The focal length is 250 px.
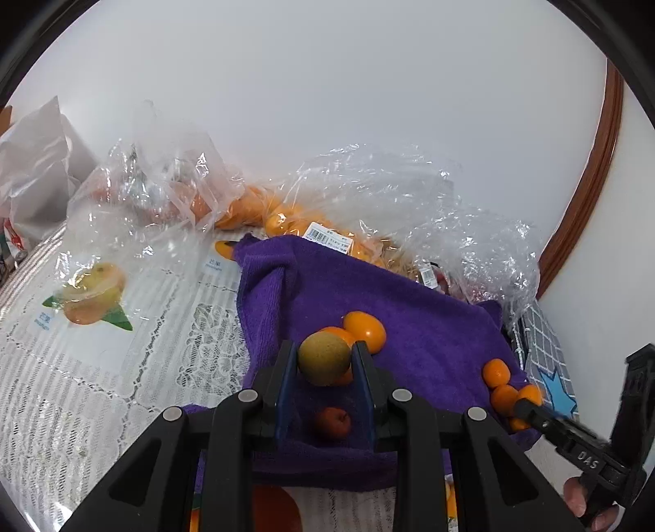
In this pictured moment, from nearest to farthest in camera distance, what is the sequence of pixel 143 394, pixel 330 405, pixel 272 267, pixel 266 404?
pixel 266 404, pixel 143 394, pixel 330 405, pixel 272 267

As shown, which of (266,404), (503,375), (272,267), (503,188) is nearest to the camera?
(266,404)

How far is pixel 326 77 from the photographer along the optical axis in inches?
10.63

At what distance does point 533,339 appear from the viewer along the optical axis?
1.131 feet

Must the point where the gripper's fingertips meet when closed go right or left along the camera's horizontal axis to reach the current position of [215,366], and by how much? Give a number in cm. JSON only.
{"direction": "left", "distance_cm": 7.2}

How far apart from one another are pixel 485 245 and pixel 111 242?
1.613 ft

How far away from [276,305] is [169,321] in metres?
0.082

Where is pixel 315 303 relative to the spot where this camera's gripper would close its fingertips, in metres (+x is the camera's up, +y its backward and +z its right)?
(0.016, -0.110, -0.008)

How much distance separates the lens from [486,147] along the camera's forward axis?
1.143ft

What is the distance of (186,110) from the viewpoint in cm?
26.7

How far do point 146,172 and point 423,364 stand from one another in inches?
13.37

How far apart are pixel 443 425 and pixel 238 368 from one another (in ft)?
0.443

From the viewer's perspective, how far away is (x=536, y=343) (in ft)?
1.123

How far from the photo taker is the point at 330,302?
0.252 metres

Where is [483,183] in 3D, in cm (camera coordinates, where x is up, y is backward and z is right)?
(19.6, -39.5, 31.4)

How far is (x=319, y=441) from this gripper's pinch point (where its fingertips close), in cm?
6.3

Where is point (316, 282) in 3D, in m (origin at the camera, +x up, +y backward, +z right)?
(0.001, -0.258, -0.007)

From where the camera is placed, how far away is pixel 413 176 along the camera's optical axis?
1.147ft

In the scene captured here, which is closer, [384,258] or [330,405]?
[330,405]

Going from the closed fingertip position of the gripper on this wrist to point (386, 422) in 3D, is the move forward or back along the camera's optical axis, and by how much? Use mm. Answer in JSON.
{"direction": "back", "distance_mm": 60}

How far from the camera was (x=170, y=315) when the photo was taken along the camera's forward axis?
0.534 ft

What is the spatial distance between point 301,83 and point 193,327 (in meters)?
0.340

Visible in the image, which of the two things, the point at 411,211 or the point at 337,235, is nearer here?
the point at 337,235

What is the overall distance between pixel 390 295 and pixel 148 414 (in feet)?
0.871

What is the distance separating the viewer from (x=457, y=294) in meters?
0.342

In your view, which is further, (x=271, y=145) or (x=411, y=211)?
(x=411, y=211)

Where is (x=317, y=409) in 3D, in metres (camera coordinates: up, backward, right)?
(-0.083, -0.152, -0.004)
